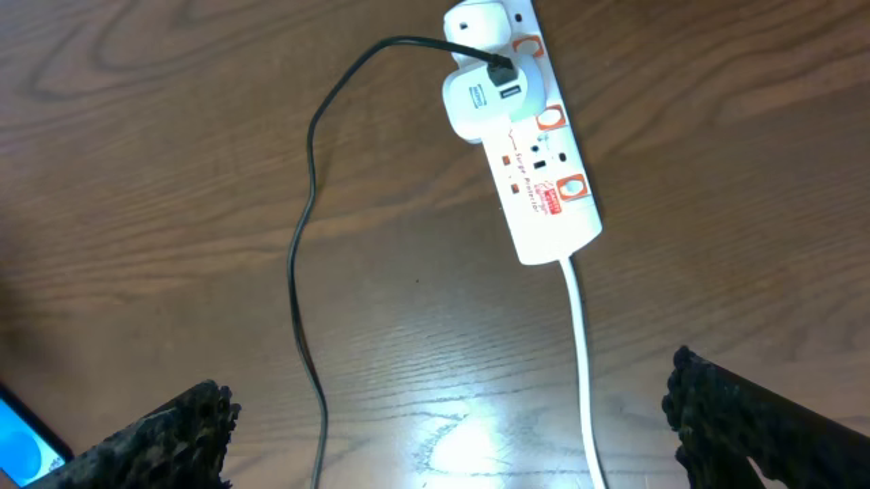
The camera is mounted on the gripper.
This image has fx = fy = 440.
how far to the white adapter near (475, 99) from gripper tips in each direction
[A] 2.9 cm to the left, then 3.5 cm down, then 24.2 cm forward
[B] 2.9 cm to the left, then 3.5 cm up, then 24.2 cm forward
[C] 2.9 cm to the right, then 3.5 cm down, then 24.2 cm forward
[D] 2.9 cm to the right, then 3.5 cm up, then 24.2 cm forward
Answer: D
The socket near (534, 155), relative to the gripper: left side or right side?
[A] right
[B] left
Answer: A
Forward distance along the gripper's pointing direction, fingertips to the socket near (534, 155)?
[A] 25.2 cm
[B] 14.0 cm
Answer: A
